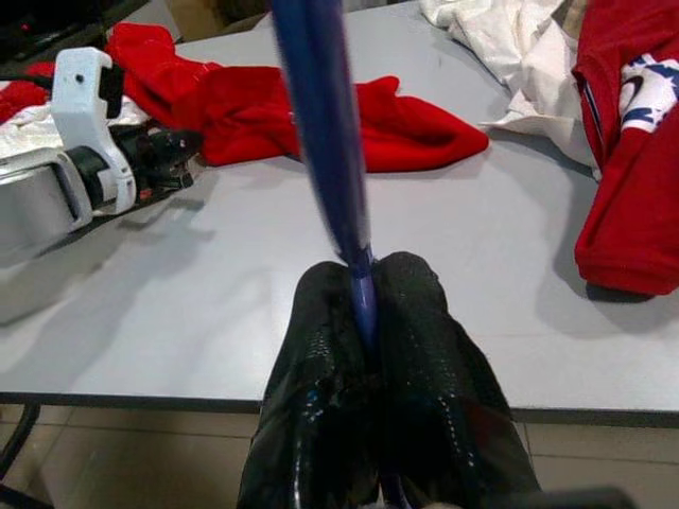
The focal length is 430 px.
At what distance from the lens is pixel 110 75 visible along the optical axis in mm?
313

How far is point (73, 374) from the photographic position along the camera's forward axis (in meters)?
0.260

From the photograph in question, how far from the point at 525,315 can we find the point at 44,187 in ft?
0.995

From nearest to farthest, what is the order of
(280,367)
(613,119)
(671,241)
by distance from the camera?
(280,367) < (671,241) < (613,119)

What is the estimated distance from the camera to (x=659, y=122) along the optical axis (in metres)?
0.245

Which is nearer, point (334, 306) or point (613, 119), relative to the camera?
point (334, 306)

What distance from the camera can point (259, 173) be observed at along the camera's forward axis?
0.393 meters

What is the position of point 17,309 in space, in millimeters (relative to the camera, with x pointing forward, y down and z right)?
(313, 42, -234)

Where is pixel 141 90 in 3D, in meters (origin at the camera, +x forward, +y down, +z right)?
(0.471, -0.176, -0.217)

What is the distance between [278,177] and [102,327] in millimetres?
183

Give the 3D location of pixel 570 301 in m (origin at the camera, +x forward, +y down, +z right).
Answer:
(0.233, 0.027, 0.125)

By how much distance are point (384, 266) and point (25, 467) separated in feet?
4.065

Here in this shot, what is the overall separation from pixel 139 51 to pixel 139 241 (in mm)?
279

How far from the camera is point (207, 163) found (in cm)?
42.3

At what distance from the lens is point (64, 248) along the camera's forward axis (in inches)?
14.17

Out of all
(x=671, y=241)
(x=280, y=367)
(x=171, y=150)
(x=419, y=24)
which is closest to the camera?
(x=280, y=367)

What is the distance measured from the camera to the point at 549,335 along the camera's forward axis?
0.725 ft

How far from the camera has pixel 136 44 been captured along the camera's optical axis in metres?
0.510

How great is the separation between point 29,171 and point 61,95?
68mm

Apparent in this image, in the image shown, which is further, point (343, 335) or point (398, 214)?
point (398, 214)

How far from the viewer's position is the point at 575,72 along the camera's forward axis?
0.319 metres

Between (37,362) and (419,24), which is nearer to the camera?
(37,362)

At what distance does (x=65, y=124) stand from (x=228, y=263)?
0.504 ft
